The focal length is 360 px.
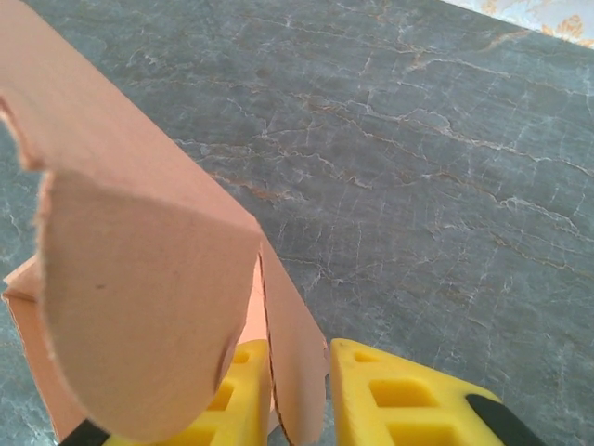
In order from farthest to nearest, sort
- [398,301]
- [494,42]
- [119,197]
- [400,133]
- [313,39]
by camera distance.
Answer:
[313,39] > [494,42] > [400,133] > [398,301] > [119,197]

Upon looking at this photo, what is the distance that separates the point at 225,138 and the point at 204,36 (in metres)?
0.149

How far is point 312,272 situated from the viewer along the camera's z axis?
21.5 cm

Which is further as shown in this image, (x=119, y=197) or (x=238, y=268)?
(x=238, y=268)

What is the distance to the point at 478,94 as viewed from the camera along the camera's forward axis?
26.4 centimetres

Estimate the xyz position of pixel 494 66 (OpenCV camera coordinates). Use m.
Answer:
(0.149, -0.118, 0.276)

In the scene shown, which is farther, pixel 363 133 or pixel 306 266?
pixel 363 133

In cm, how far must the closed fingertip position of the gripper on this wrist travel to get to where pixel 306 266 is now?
12.5

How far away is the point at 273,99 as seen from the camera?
0.297 metres

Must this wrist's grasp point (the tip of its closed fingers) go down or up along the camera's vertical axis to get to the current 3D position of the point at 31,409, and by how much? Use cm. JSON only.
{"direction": "down", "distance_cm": 7.0}

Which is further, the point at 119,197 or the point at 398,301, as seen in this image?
the point at 398,301

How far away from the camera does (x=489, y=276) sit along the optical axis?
19.7 cm

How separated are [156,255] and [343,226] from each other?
184 millimetres

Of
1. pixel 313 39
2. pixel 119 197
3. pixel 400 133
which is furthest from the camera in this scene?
pixel 313 39

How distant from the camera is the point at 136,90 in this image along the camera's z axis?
335mm

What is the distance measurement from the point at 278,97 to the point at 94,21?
0.282 metres

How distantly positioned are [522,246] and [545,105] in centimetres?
11.5

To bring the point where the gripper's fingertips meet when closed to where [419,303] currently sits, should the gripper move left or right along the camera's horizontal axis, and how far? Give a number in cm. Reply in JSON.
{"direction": "right", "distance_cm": 6.4}

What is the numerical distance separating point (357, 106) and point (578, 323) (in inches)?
7.66

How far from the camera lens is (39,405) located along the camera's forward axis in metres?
0.201

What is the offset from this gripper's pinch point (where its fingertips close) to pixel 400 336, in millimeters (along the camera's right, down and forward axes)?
(52, 26, 95)

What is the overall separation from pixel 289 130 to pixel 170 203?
0.778ft

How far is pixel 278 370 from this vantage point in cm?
8.9

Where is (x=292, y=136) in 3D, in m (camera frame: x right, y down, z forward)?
(-0.006, -0.063, 0.273)

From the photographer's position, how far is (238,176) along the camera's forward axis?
0.859 ft

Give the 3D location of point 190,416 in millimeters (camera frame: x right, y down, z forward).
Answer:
(-18, 32, 58)

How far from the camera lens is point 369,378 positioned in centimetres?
7.1
